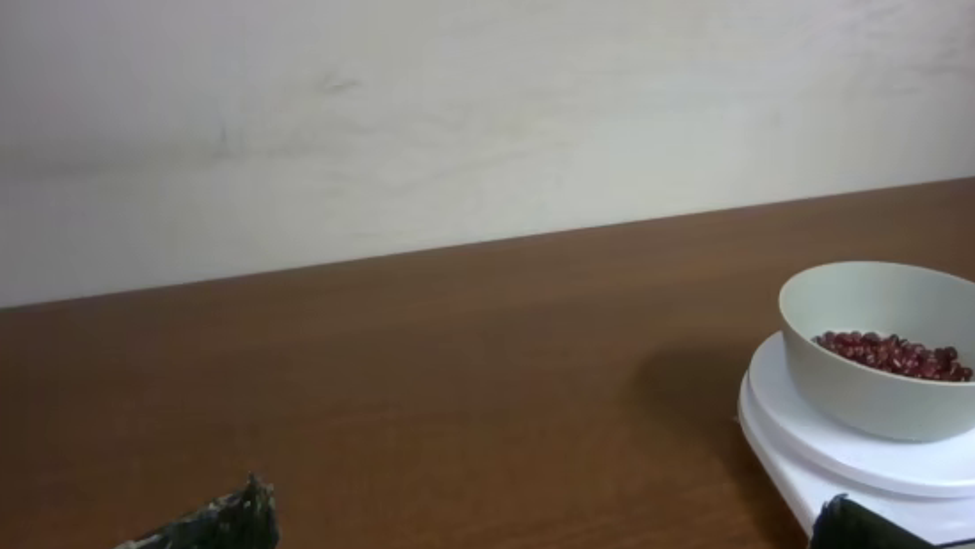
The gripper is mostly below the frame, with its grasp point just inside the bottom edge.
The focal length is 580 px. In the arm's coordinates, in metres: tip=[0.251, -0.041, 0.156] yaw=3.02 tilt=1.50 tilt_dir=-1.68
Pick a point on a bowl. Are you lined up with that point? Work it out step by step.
Bowl: pixel (885, 299)
Spot straight below the gripper: below the picture
Offset right in the picture ≈ 0.191 m
Offset up in the picture ≈ 0.239 m
Picture right, in the arm's axes = (cos(yaw), sin(yaw)) = (cos(3.02), sin(3.02)) = (-0.993, 0.121)
Picture up, in the arm's axes = (-sin(yaw), cos(yaw)) = (-0.121, -0.993)
Move = offset right × picture right + offset up × picture up = 0.191 × (-0.993, 0.121) + 0.239 × (-0.121, -0.993) = (-0.219, -0.214) m
New position = tip + move = (0.251, -0.041) + (-0.219, -0.214) = (0.032, -0.255) m
Length of the move = √((-0.219)² + (-0.214)²) = 0.306 m
Lined up (within 0.02 m)? 0.306 ≥ 0.02, so no
